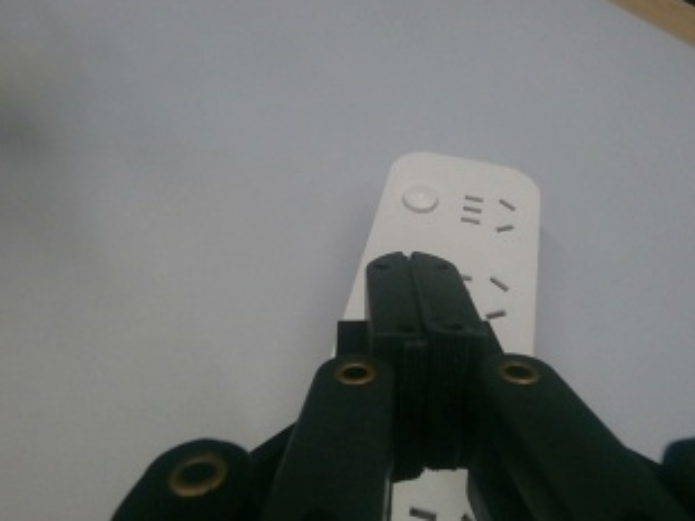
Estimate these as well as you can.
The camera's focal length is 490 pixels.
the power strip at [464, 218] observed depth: 203 millimetres
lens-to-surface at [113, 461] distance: 174 millimetres
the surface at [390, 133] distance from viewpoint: 286 millimetres
